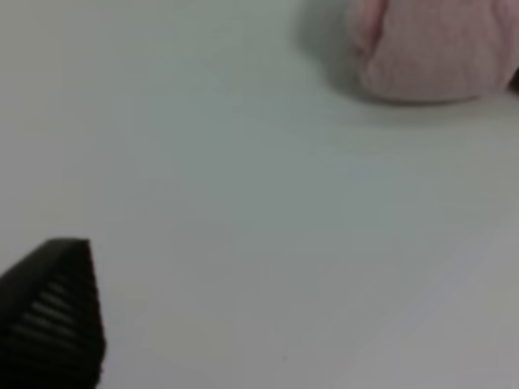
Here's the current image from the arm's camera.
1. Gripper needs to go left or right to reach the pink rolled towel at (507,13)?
Right, that's it.
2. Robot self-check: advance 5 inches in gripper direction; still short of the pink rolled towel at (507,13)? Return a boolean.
true
